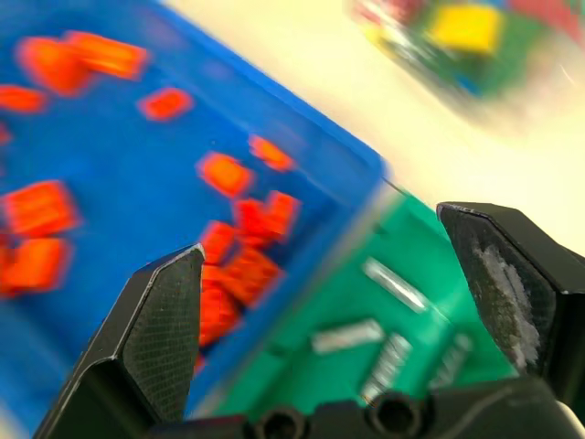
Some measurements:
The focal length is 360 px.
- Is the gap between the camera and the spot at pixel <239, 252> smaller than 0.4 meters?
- Yes
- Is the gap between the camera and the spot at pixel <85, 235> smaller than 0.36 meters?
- Yes
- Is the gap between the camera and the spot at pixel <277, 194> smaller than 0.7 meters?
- Yes
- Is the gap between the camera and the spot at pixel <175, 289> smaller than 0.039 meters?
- No
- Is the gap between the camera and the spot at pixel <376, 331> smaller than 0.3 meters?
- Yes
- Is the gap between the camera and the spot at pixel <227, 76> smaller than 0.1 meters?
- No
